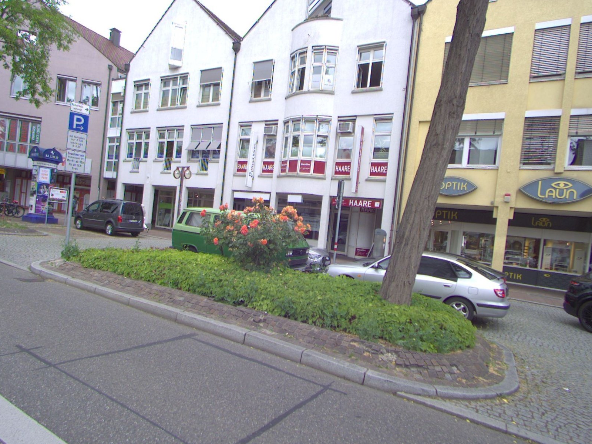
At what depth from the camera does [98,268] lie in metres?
7.34

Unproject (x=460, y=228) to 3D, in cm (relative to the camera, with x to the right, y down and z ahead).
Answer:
(796, 33, 1812)

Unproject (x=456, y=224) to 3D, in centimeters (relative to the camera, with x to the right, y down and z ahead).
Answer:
(782, 13, 1834)

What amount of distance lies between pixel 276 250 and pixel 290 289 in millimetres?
1402

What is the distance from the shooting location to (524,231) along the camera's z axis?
1688 centimetres

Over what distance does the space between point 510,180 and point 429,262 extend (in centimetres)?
880

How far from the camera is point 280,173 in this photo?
20156mm

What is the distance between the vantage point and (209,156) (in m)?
22.6

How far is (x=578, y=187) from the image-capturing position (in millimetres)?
13943

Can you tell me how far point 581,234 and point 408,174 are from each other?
7414 mm

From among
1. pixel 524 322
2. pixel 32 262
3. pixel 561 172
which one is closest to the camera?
pixel 32 262

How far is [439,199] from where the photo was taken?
6.01m

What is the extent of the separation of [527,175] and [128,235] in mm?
19278

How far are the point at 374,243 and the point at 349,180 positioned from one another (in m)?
3.23

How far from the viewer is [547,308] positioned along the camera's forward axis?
12.0 metres

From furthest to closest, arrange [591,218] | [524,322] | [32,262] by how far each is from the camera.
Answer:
[591,218]
[524,322]
[32,262]

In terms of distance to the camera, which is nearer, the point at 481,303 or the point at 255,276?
the point at 255,276

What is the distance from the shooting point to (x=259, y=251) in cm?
686

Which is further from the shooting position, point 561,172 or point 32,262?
point 561,172

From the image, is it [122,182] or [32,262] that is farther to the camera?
[122,182]

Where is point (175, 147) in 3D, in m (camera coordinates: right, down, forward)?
(-8.13, -4.84, 24.25)

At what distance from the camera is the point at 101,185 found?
96.2ft

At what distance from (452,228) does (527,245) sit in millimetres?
6270
